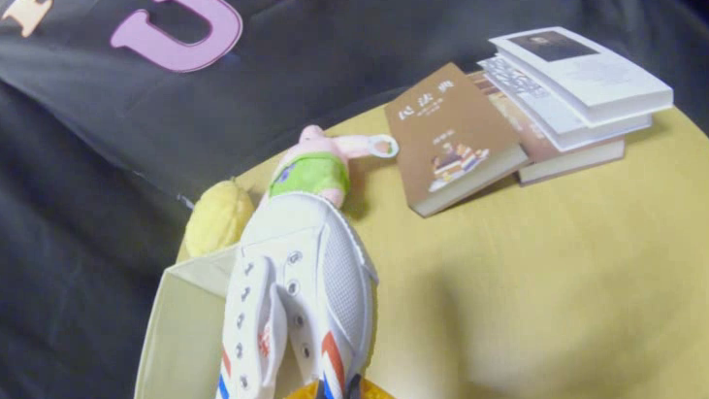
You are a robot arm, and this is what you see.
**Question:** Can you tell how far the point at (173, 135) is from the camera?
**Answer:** 81.1 cm

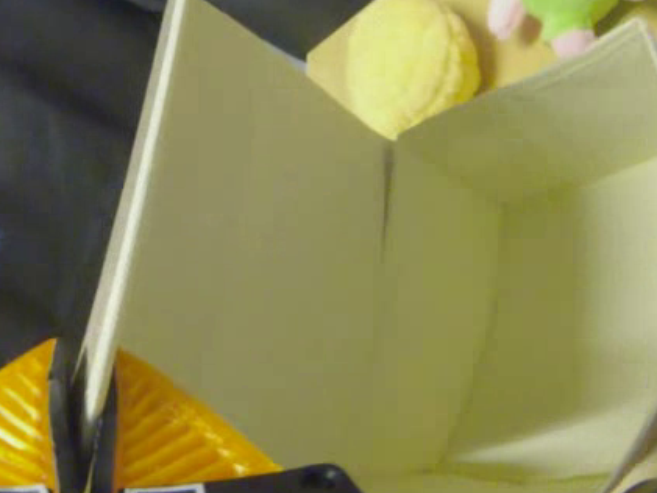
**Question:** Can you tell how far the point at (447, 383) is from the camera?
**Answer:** 35.3 cm

